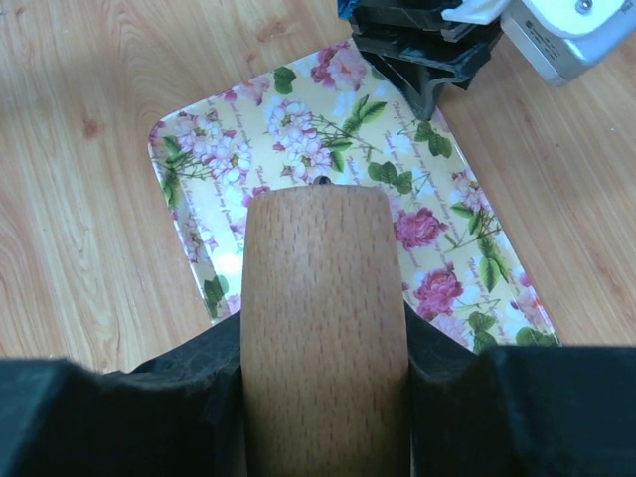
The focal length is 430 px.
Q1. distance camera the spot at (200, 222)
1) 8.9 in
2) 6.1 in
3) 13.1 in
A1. 3

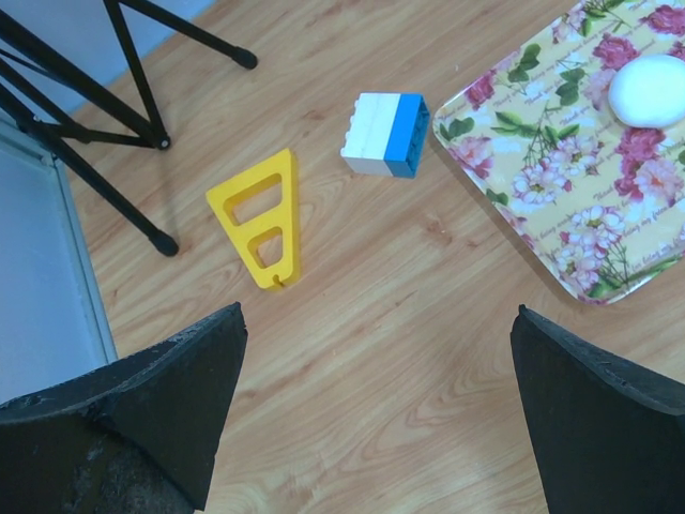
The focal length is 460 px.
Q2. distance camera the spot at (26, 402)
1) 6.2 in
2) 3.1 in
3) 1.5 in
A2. 2

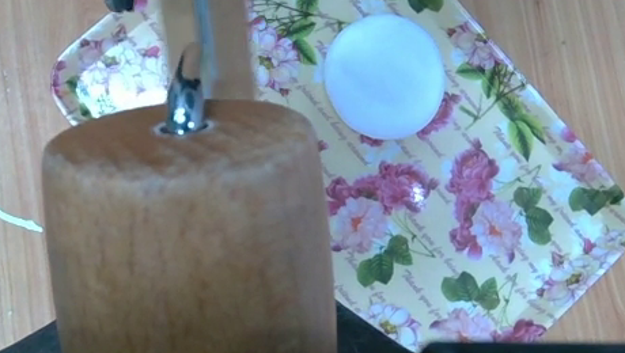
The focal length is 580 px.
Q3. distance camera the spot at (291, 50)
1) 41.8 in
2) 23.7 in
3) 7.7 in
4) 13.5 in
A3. 4

